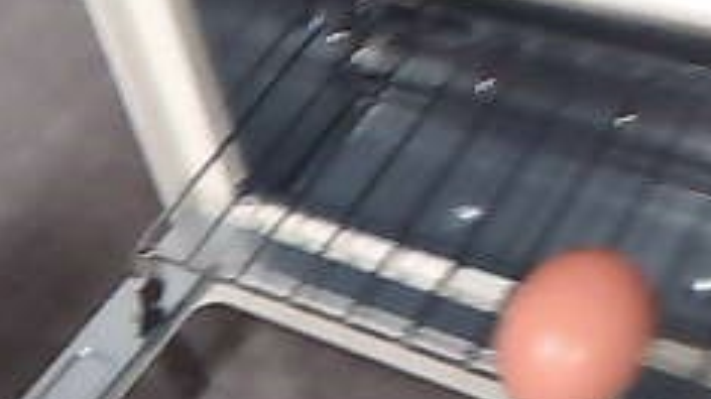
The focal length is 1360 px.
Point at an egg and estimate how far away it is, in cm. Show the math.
Location: (582, 315)
Edge pixels: (497, 334), (655, 334)
Size in pixels = 655 - 497 = 158 px
True size ~ 4.9 cm
Distance = focal length * true size / size in pixels = 1360 * 4.9 / 158 = 42.2 cm
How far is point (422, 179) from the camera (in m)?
0.561
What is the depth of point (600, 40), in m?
0.518
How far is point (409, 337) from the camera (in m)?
0.525
